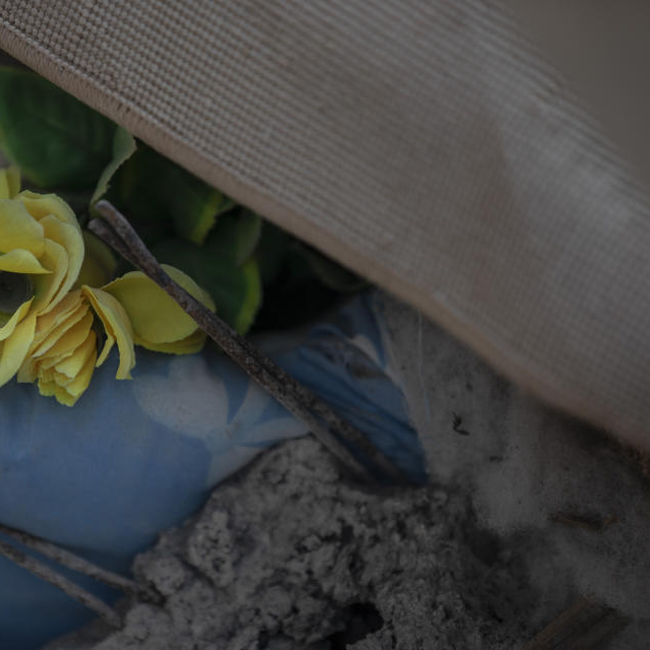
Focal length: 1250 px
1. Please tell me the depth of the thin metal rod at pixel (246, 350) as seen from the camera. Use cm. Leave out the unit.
36.8
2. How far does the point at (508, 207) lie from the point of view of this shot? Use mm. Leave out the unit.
306
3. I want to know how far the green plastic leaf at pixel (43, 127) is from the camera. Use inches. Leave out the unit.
15.5
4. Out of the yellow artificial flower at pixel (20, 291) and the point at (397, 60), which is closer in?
point at (397, 60)
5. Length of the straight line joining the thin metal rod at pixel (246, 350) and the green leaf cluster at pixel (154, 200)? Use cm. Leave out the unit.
6.8
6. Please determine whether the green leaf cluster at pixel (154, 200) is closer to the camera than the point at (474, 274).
no
